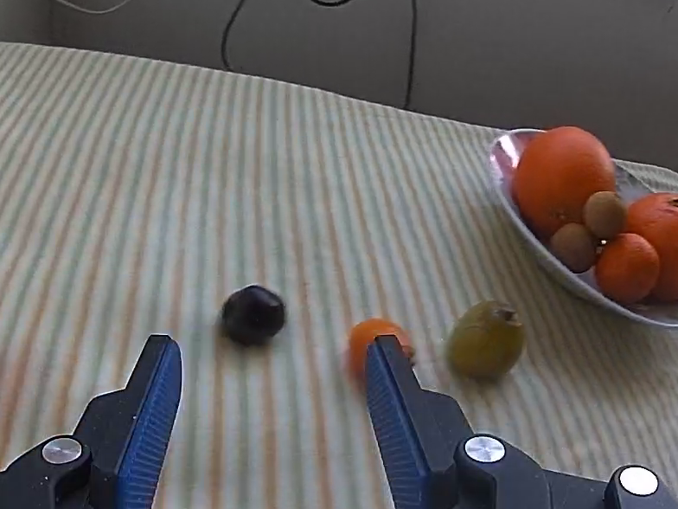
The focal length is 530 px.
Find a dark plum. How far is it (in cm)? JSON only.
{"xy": [254, 315], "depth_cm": 20.2}
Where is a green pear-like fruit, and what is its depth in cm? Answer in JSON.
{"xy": [485, 350], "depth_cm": 20.4}
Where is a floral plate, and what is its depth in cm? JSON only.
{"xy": [656, 311], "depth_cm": 23.8}
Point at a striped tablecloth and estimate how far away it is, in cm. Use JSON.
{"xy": [111, 175], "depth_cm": 27.1}
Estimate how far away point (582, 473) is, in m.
0.18
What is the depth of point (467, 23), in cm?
55.7
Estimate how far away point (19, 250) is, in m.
0.22
